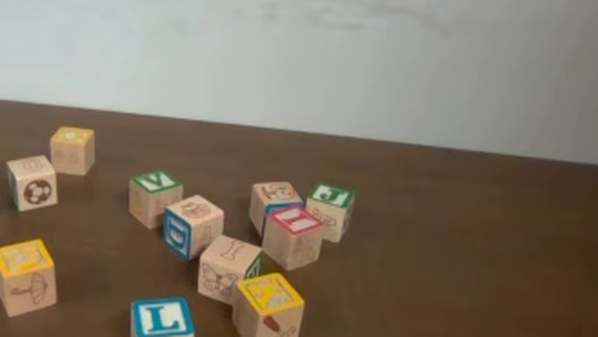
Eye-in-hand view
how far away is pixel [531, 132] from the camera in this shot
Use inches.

25.2 inches

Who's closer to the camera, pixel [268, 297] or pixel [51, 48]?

pixel [268, 297]

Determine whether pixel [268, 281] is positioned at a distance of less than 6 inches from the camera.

no

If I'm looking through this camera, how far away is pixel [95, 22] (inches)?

22.5 inches

